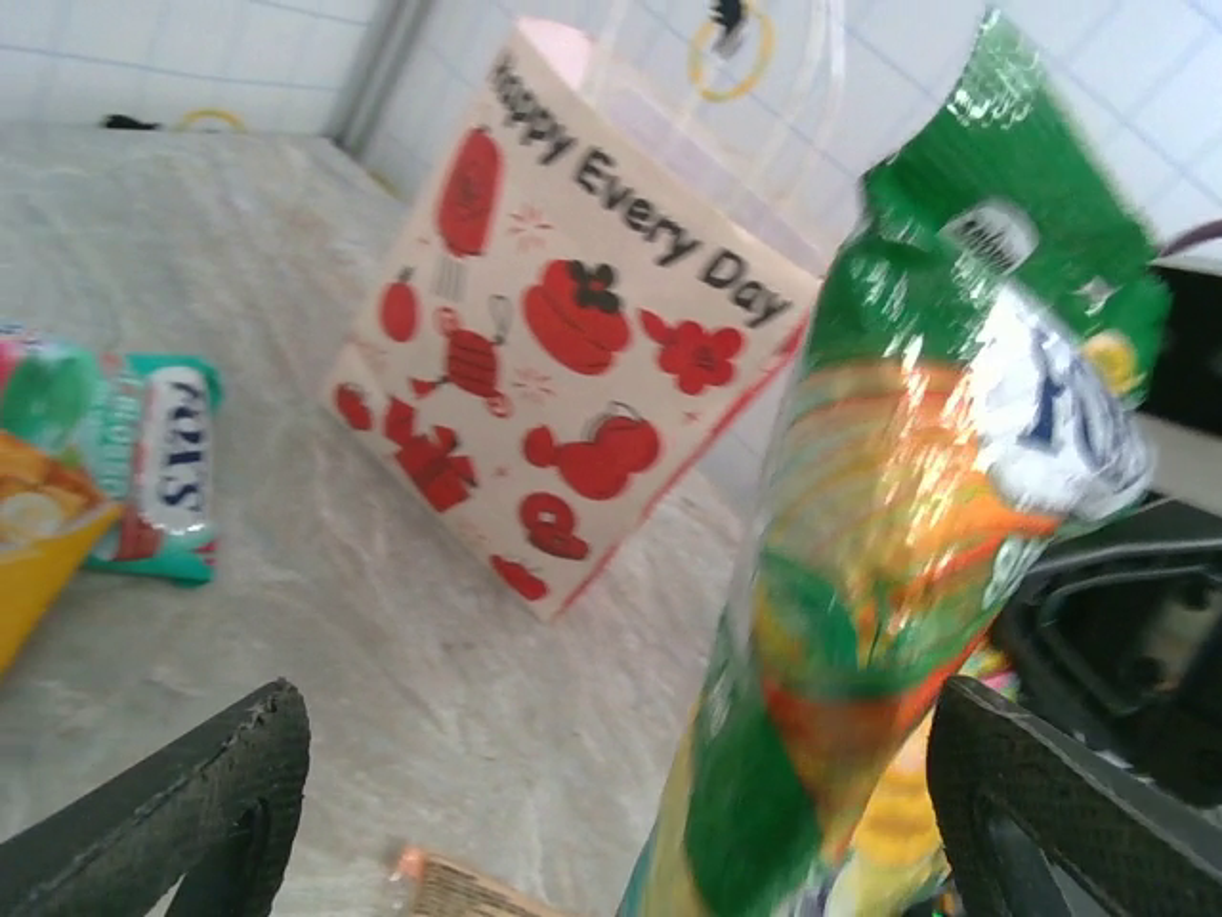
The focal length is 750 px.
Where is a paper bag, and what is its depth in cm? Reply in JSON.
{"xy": [569, 323], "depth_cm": 36.1}
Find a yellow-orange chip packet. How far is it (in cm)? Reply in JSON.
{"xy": [52, 511], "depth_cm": 29.7}
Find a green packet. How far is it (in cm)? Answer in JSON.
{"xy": [125, 419], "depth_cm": 34.2}
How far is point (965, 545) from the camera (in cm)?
9.2
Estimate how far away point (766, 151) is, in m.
0.678
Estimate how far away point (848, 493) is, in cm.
9.0
